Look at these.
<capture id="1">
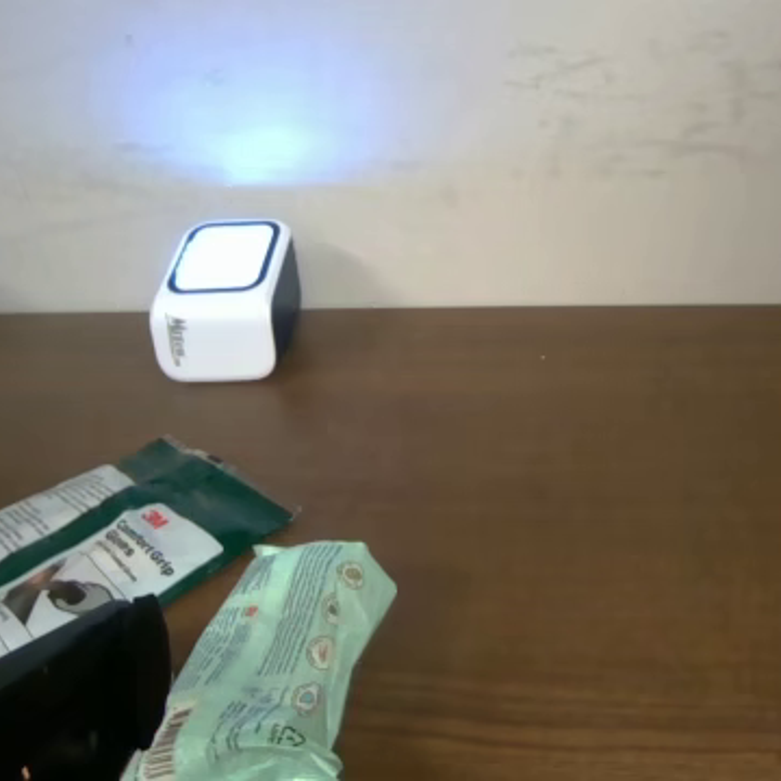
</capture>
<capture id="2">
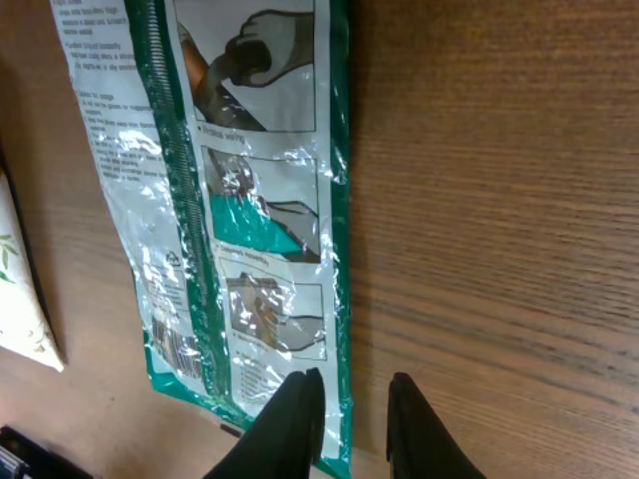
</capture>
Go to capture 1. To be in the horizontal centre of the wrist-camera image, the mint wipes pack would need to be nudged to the right.
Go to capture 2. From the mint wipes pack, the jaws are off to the right as seen in the photo.
